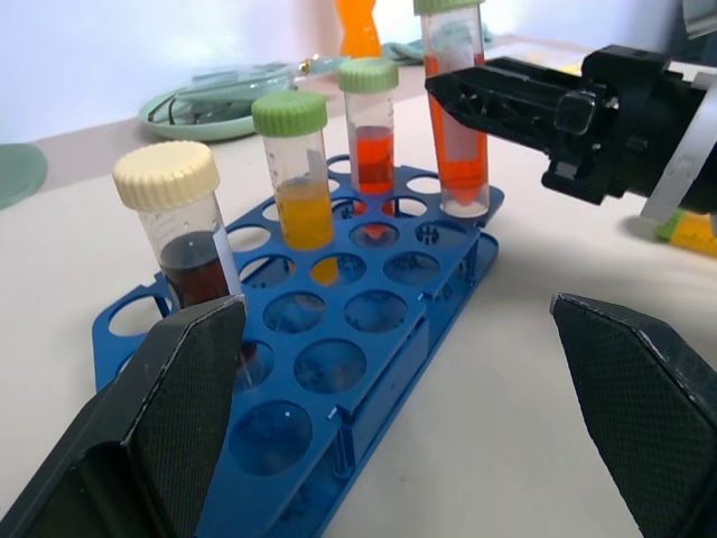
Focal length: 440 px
**Given the point at (677, 234) and the point at (444, 159), return the one closer to the camera.**
point at (444, 159)

**Please determine how far apart the point at (677, 234) and the point at (677, 257) are. (in mm)**
17

**The point at (472, 390) is it farther from camera than the point at (677, 257)?**
no

**Please tell me whether the point at (168, 109) or the point at (576, 82) is farther from the camera.**
point at (168, 109)

**Depth of the point at (463, 416) from the viewer in mm?**
199

**I'd like to know the distance between the point at (463, 416) and the point at (444, 159). (in mm)**
132

